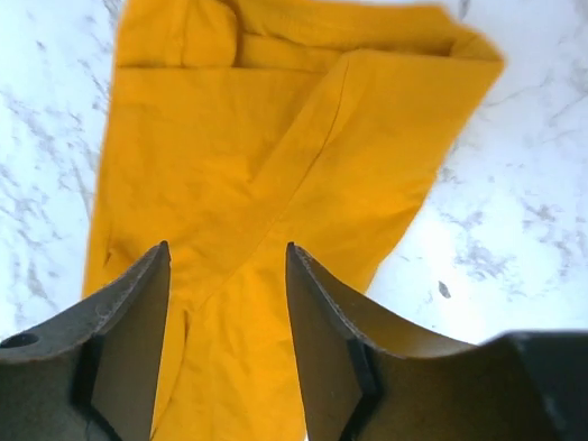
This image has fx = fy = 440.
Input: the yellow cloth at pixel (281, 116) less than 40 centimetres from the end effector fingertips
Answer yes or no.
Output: yes
